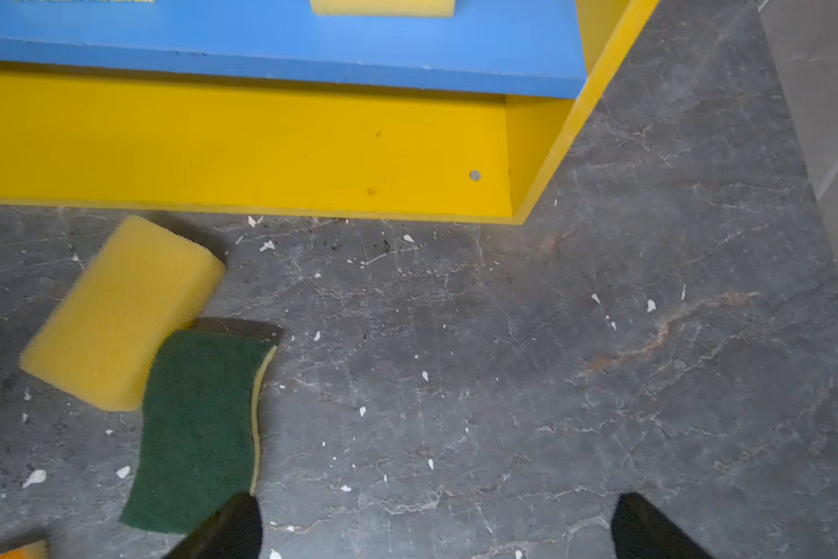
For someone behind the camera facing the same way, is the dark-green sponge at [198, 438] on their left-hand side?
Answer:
Yes.
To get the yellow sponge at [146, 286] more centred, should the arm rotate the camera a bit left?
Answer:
Yes.
